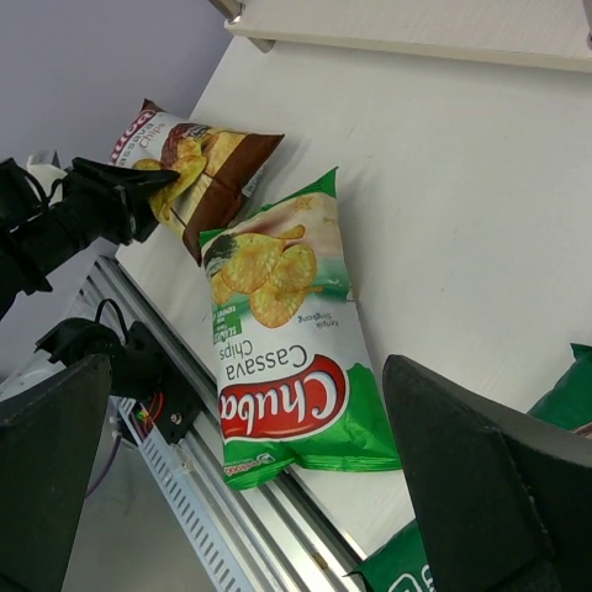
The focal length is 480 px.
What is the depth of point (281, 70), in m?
0.638
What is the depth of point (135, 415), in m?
0.653
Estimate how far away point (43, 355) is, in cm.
53.2
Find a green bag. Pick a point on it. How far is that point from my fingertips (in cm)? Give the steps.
Where the fingertips would meet: pixel (244, 364), depth ≈ 14.9 cm
Green bag: pixel (299, 395), depth ≈ 40.0 cm
Ahead = object depth - fingertip depth = 40.0 - 14.9 = 25.1 cm
Right of the fingertips ≈ 4.2 cm
Down from the fingertips ≈ 5.8 cm
Straight-line distance = sqrt(ahead^2 + right^2 + down^2) = sqrt(25.1^2 + 4.2^2 + 5.8^2) = 26.1 cm
